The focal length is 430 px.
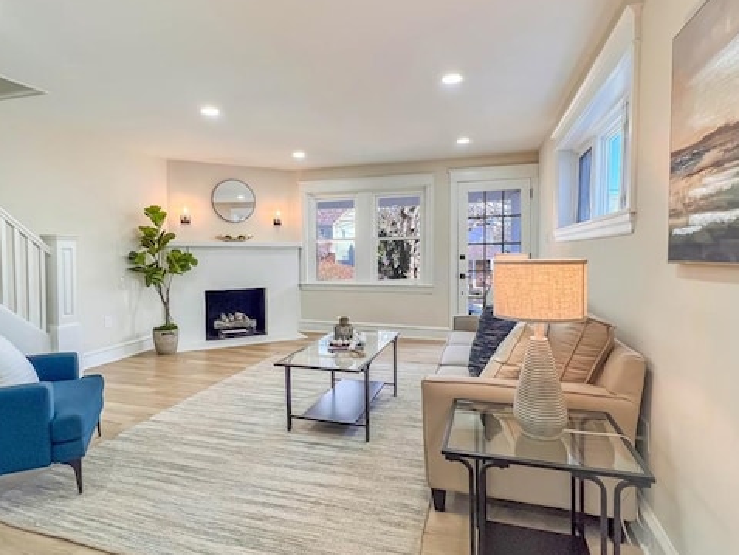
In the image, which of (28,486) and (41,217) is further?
(41,217)

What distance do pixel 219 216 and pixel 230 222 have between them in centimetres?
16

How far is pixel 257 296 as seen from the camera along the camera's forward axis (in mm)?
6000

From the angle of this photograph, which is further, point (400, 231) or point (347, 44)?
point (400, 231)

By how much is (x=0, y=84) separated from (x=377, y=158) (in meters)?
3.76

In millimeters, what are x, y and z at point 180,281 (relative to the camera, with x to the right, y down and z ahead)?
(-2351, 40, 5326)

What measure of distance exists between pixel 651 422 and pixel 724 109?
1196 millimetres

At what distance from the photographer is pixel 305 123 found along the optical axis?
4.01m

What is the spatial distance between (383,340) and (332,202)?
316cm

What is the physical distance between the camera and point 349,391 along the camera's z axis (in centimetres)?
350

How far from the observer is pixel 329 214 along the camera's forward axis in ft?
20.5

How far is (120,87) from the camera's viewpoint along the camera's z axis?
3.10m

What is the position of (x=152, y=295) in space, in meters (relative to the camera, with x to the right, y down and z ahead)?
(-2.69, 0.21, 5.30)

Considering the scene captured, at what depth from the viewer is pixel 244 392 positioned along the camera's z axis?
12.0ft

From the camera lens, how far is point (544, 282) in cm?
150

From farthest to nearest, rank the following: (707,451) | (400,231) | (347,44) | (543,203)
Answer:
(400,231) → (543,203) → (347,44) → (707,451)

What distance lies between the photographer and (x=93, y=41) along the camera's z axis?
2.41m

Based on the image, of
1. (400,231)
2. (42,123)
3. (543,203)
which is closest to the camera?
(42,123)

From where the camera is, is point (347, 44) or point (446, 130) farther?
point (446, 130)

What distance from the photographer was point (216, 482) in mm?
2275

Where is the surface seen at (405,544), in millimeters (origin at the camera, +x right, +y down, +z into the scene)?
(143, 1096, 1826)

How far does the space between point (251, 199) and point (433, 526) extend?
16.3ft

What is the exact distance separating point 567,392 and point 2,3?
3153mm
